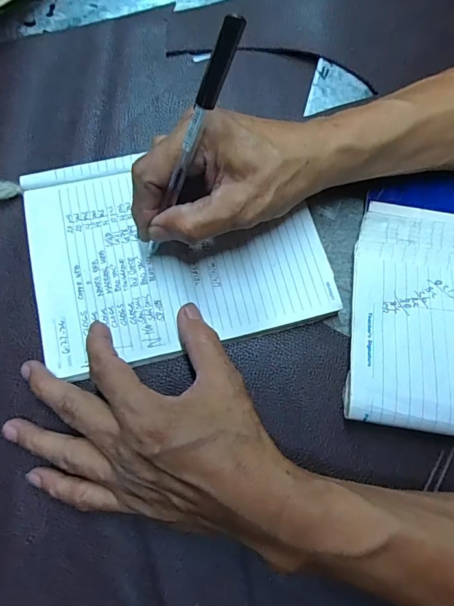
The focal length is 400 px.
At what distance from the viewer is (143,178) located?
225 millimetres

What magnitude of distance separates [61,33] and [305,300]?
305mm

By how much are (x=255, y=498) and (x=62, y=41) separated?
1.240ft

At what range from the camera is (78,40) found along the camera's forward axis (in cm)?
33.5

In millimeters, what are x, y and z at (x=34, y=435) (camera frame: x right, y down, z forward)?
(-116, 79, 238)

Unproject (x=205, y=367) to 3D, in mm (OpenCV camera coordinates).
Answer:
(-13, 38, 233)

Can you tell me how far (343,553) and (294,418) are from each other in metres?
0.08

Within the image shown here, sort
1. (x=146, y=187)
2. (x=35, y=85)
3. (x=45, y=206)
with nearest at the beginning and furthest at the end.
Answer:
(x=146, y=187) < (x=45, y=206) < (x=35, y=85)

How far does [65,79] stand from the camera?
0.32 meters

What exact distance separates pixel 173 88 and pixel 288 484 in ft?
1.00

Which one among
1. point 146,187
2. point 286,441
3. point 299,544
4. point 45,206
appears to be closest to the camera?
point 299,544

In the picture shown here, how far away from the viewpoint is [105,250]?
0.28m

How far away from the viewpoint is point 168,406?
0.702 ft

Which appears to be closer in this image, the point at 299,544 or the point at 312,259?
the point at 299,544

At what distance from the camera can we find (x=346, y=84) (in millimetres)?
321

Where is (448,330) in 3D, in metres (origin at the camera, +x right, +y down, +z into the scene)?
(0.143, 0.018, 0.257)

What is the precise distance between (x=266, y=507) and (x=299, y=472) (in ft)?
0.08

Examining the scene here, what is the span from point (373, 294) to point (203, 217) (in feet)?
0.41

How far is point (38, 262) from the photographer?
0.27 meters

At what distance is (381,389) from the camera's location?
0.24 m

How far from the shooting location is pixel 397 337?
0.26 m

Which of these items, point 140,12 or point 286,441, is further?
point 140,12

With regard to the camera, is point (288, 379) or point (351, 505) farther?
point (288, 379)
